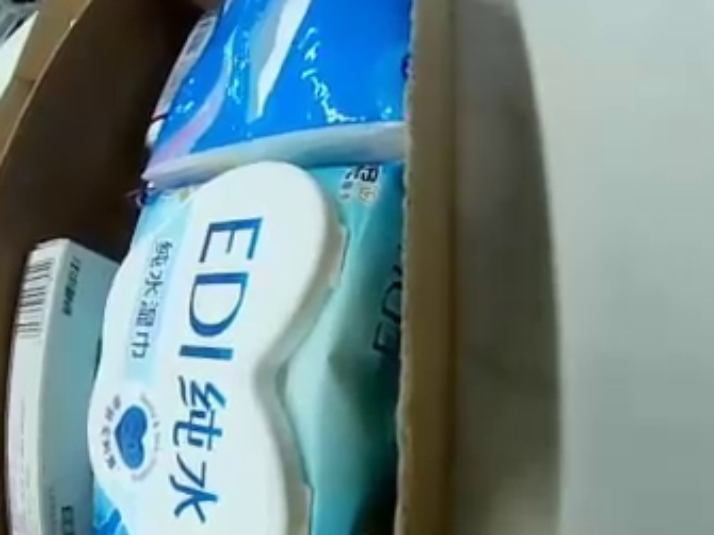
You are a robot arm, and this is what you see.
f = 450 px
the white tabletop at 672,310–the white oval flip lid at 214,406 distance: 14 centimeters
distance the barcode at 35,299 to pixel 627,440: 20 centimeters
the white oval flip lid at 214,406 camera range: 9 centimeters
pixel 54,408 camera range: 12 centimeters
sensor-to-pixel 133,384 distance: 11 centimeters
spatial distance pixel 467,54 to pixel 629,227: 10 centimeters
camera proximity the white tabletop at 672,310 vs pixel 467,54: the white tabletop at 672,310
